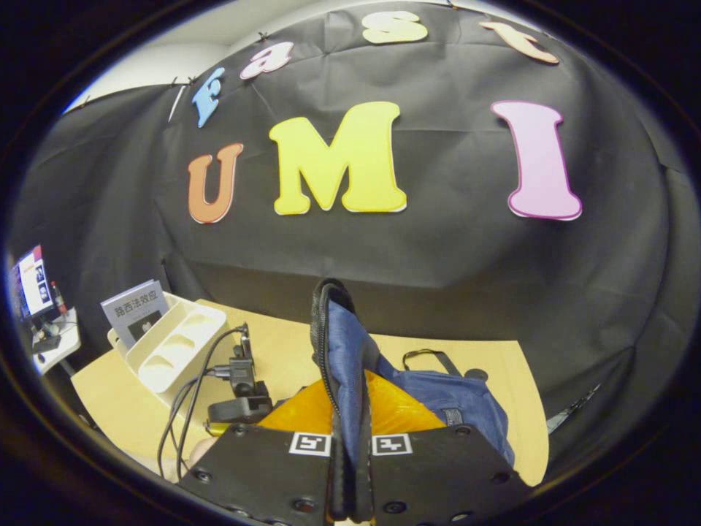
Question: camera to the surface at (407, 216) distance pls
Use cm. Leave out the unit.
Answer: 49.5

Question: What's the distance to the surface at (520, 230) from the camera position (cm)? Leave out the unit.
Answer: 40.4

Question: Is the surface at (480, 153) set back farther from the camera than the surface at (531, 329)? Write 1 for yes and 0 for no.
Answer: 0

